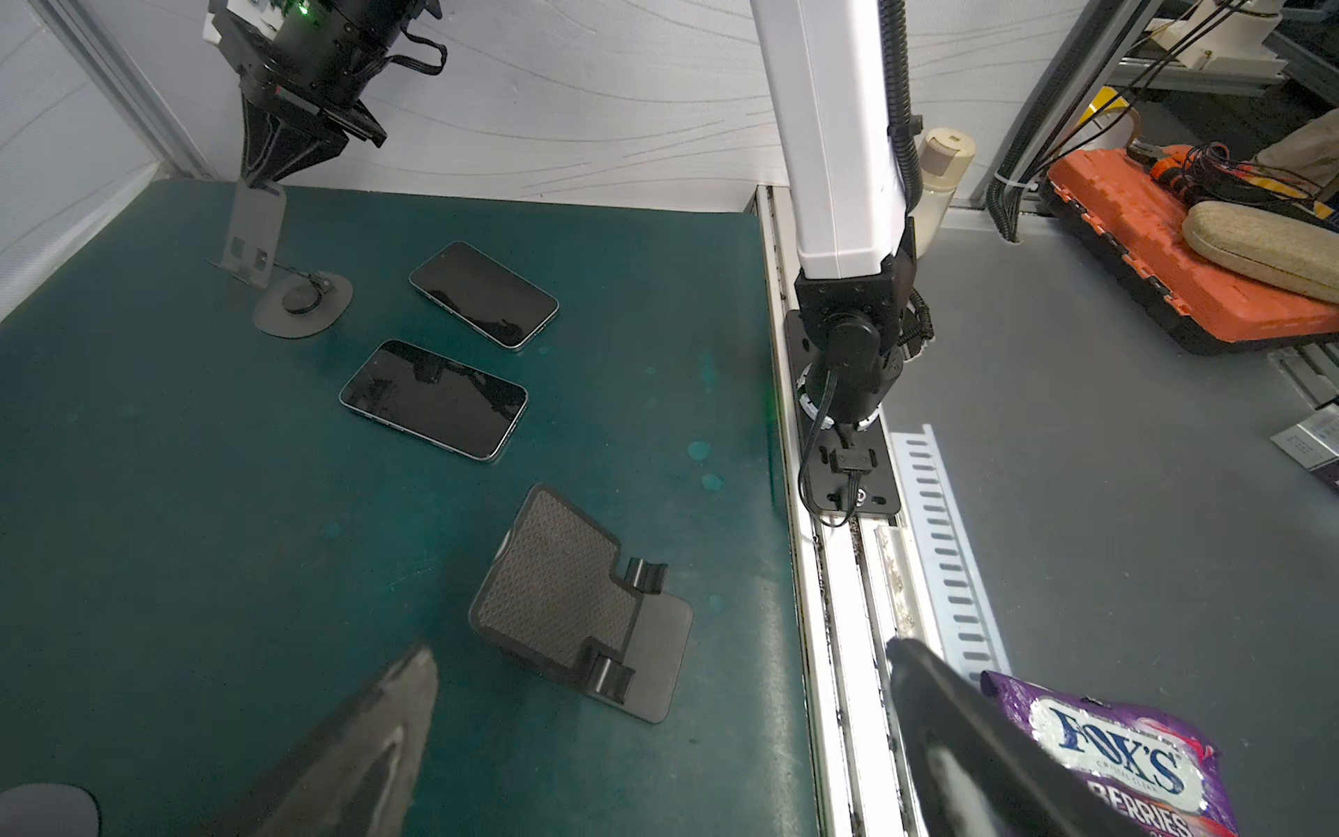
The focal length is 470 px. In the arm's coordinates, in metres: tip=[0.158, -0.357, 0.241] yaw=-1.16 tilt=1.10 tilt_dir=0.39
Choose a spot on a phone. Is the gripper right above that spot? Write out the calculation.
Phone: pixel (453, 405)
Spot straight below the gripper: (648, 732)
Gap right in the picture ≈ -0.166 m
Gap up in the picture ≈ 0.215 m
Picture right, in the arm's axes = (cos(yaw), sin(yaw)) = (cos(-1.16), sin(-1.16)) = (0.399, -0.917)
Picture up, in the arm's axes = (-sin(yaw), cos(yaw)) = (0.917, 0.399)
Move = gap right * picture right + gap up * picture up = -0.166 * (0.399, -0.917) + 0.215 * (0.917, 0.399) = (0.131, 0.238) m
Goal = tip + move = (0.158, -0.357) + (0.131, 0.238) = (0.289, -0.119) m
Distance to move = sqrt(0.131^2 + 0.238^2) = 0.272 m
Lined up (within 0.02 m)? 0.272 >= 0.02, so no
